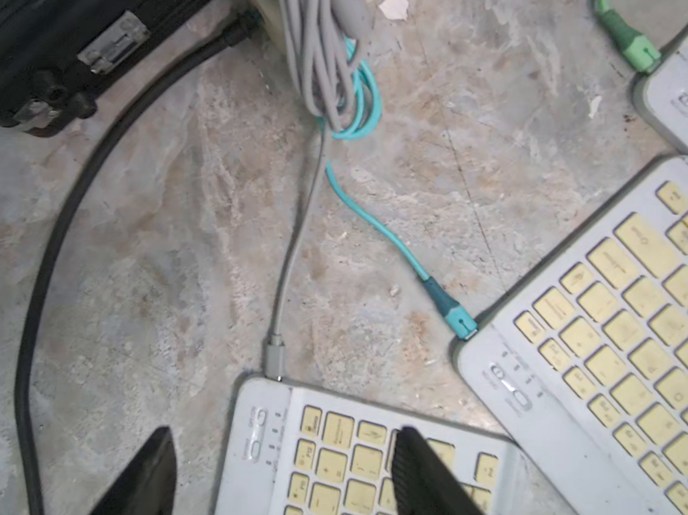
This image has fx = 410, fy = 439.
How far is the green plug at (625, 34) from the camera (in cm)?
19.1
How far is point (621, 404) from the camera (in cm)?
19.9
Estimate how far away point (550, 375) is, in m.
0.203
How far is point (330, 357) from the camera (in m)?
0.219
